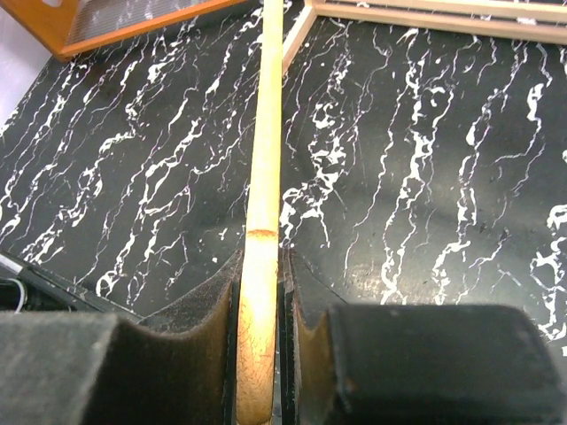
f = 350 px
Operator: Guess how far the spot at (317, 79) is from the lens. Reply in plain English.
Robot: It's roughly 19.5 in from the lens.
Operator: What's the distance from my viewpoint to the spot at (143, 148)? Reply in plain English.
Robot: Depth: 20.7 in.
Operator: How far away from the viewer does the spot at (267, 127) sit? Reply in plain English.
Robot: The depth is 5.6 in.
